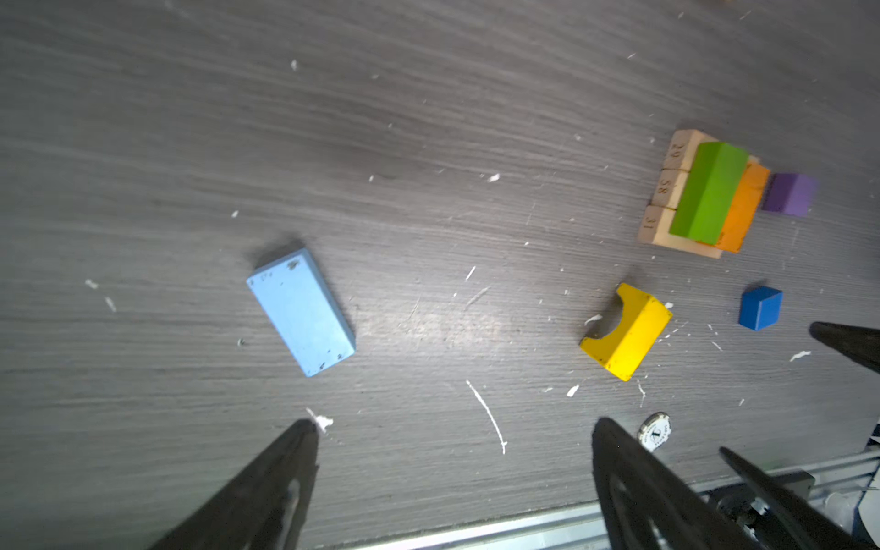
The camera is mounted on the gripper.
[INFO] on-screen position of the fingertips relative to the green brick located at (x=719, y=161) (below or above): below
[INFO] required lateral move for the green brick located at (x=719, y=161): right
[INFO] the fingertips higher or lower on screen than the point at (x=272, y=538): higher
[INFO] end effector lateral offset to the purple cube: right by 11.1 inches
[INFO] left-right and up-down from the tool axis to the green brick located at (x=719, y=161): right by 7.0 inches / up by 2.1 inches
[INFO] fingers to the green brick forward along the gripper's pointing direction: 5.6 inches
